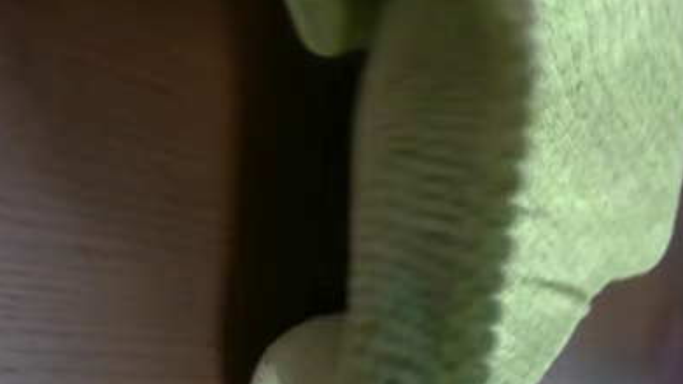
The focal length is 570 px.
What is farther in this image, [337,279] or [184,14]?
[337,279]

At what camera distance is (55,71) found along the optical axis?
136 mm

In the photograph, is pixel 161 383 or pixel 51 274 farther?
pixel 161 383

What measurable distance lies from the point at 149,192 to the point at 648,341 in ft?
1.164

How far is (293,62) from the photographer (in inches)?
6.43

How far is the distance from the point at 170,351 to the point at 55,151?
0.220 ft

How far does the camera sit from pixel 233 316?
18.2 centimetres

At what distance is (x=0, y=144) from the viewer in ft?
0.445

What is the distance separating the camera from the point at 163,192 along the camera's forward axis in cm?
15.7

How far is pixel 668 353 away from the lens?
1.294ft

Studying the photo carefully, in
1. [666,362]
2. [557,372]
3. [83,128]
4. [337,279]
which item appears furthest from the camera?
[666,362]

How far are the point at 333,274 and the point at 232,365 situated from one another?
0.145 feet

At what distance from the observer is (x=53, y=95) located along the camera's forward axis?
0.138 metres

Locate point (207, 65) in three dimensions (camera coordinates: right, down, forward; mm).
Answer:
(-33, -31, 152)

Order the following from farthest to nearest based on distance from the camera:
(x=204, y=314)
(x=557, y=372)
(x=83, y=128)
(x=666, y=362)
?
(x=666, y=362)
(x=557, y=372)
(x=204, y=314)
(x=83, y=128)

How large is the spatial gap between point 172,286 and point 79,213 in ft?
0.108

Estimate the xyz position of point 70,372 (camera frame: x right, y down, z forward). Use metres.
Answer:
(-0.072, 0.049, 0.161)

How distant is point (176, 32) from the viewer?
14.6 centimetres

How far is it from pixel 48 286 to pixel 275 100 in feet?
0.245

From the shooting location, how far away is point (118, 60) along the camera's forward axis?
142mm

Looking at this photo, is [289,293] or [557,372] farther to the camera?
[557,372]

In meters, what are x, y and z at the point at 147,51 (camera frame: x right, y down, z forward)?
(-0.045, -0.033, 0.144)
